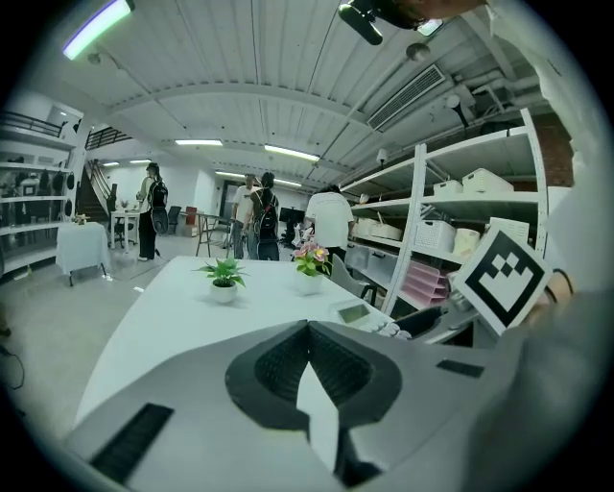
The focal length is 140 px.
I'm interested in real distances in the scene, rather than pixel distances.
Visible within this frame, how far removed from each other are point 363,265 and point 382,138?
241.2cm

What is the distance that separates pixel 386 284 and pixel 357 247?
60.7 centimetres

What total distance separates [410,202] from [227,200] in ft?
18.778

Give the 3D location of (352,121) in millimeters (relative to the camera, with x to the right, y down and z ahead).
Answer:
(703, -1890, 1718)

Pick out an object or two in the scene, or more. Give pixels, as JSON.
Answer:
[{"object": "calculator", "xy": [361, 314]}]

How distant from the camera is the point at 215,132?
2.637 m

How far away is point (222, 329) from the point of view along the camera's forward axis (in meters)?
0.240

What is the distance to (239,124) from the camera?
2.395m

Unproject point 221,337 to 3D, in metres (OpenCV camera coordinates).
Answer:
(-0.154, 0.165, 0.218)

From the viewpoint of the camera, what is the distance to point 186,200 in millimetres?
4095

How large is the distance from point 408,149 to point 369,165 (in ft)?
4.826

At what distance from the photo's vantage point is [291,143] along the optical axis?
3.092 m

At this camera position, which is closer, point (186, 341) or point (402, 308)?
point (186, 341)

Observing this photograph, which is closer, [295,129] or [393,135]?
[393,135]

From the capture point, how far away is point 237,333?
9.44 inches

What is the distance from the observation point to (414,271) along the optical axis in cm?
104.4

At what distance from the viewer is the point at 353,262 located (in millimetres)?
1884

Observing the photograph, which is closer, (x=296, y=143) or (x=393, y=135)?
(x=393, y=135)
